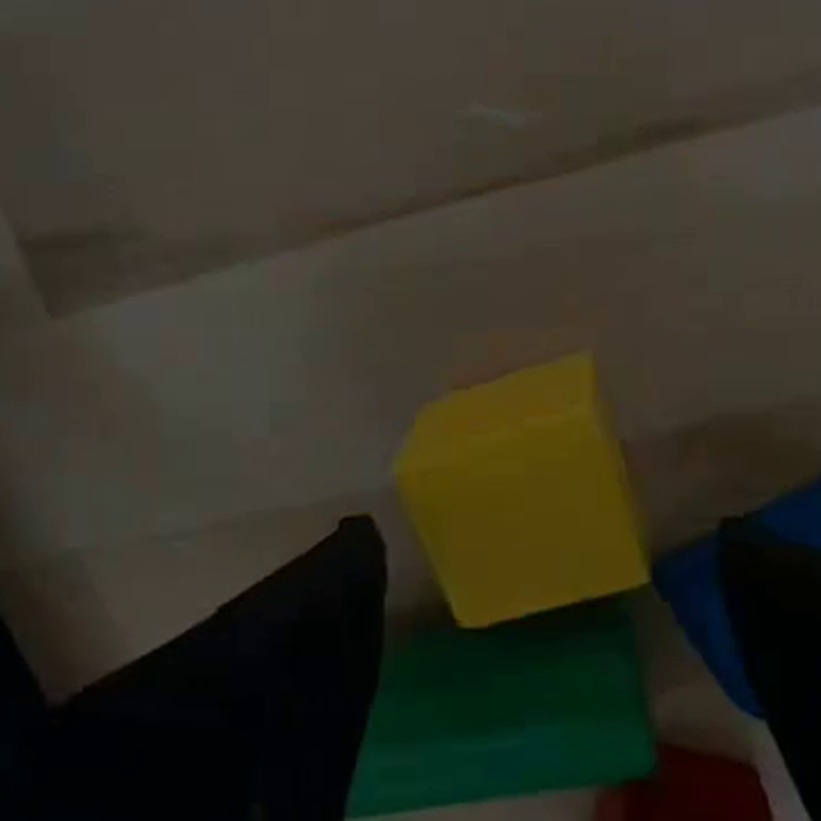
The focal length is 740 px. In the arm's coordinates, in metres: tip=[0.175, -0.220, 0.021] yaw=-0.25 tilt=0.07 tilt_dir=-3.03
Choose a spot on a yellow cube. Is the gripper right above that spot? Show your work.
Yellow cube: at (511, 466)
Where the gripper would land: (561, 547)
Offset right in the picture: about -0.007 m
Offset up in the picture: about 0.016 m
Picture right, in the arm's axes = (cos(yaw), sin(yaw)) = (cos(-0.25), sin(-0.25)) = (0.969, -0.247)
Picture up, in the arm's axes = (-sin(yaw), cos(yaw)) = (0.247, 0.969)
Move = offset right * picture right + offset up * picture up = -0.007 * (0.969, -0.247) + 0.016 * (0.247, 0.969) = (-0.003, 0.017) m
Target = tip + move = (0.175, -0.220) + (-0.003, 0.017) = (0.172, -0.203) m
Distance to move = sqrt((-0.003)^2 + 0.017^2) = 0.017 m
Lined up (within 0.02 m)? 0.017 < 0.02, so yes
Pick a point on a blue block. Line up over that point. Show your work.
Blue block: at (815, 516)
Where the gripper would land: (561, 547)
Offset right in the picture: about 0.041 m
Offset up in the picture: about 0.000 m
Picture right, in the arm's axes = (cos(yaw), sin(yaw)) = (cos(-0.25), sin(-0.25)) = (0.969, -0.247)
Picture up, in the arm's axes = (-sin(yaw), cos(yaw)) = (0.247, 0.969)
Move = offset right * picture right + offset up * picture up = 0.041 * (0.969, -0.247) + 0.000 * (0.247, 0.969) = (0.040, -0.010) m
Target = tip + move = (0.175, -0.220) + (0.040, -0.010) = (0.215, -0.230) m
Distance to move = sqrt(0.040^2 + (-0.010)^2) = 0.041 m
Lined up before moving (within 0.02 m)? 0.041 >= 0.02, so no
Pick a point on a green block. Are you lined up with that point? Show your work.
Green block: at (511, 717)
Where the gripper would land: (561, 547)
Offset right in the picture: about -0.007 m
Offset up in the picture: about -0.031 m
Picture right, in the arm's axes = (cos(yaw), sin(yaw)) = (cos(-0.25), sin(-0.25)) = (0.969, -0.247)
Picture up, in the arm's axes = (-sin(yaw), cos(yaw)) = (0.247, 0.969)
Move = offset right * picture right + offset up * picture up = -0.007 * (0.969, -0.247) + (-0.031) * (0.247, 0.969) = (-0.014, -0.028) m
Target = tip + move = (0.175, -0.220) + (-0.014, -0.028) = (0.161, -0.248) m
Distance to move = sqrt((-0.014)^2 + (-0.028)^2) = 0.031 m
Lined up (within 0.02 m)? 0.031 >= 0.02, so no
